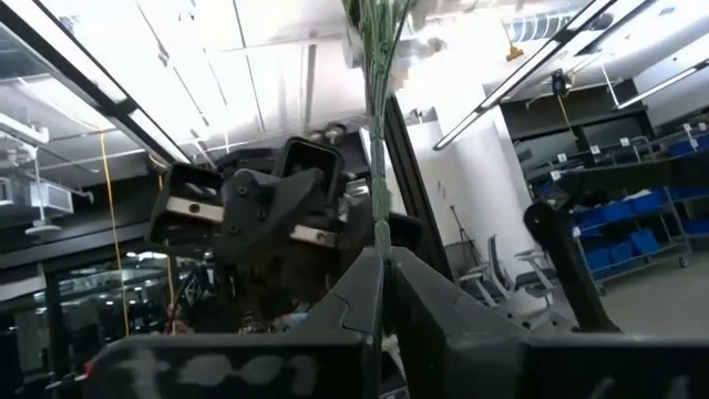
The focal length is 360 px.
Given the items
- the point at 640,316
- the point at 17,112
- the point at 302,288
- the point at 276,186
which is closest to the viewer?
the point at 276,186

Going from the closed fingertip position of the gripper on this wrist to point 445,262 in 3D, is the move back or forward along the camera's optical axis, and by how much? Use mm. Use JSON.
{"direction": "forward", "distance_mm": 500}

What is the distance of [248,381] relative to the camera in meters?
0.035

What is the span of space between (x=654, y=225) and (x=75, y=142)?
7000 mm

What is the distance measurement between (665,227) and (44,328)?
7791 mm

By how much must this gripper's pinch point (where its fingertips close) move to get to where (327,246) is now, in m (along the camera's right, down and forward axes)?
(-0.030, 0.011, 0.134)

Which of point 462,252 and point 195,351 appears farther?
point 462,252

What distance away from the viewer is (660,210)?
475.3 centimetres

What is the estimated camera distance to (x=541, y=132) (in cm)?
519.6

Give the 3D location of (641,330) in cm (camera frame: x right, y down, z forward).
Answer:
(241.1, 108.1, 299.7)

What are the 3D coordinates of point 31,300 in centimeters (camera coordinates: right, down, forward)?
(-373.2, 112.5, 407.5)

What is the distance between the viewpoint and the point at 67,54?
60.01 inches

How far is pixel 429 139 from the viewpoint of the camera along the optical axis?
4.652m

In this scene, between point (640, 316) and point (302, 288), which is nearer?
point (302, 288)

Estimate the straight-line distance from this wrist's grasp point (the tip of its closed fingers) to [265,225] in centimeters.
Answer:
10.7

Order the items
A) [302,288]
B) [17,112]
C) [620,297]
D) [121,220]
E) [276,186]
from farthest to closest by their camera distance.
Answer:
[121,220] → [620,297] → [17,112] → [302,288] → [276,186]

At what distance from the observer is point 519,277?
3.879m

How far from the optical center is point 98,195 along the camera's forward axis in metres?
4.386

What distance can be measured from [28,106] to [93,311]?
7.814 ft

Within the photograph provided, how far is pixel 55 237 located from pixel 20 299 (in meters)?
0.763

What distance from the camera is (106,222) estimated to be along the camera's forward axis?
4.326 meters

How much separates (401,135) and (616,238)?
5.283 m

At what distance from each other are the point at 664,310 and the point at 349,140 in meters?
3.800

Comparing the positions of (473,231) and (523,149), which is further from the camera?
(523,149)

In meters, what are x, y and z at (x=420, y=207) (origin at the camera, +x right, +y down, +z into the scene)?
(0.111, 0.009, 0.628)

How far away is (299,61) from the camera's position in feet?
10.214

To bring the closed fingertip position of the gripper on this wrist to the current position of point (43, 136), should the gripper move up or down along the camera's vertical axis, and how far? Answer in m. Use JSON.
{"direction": "up", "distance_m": 0.625}
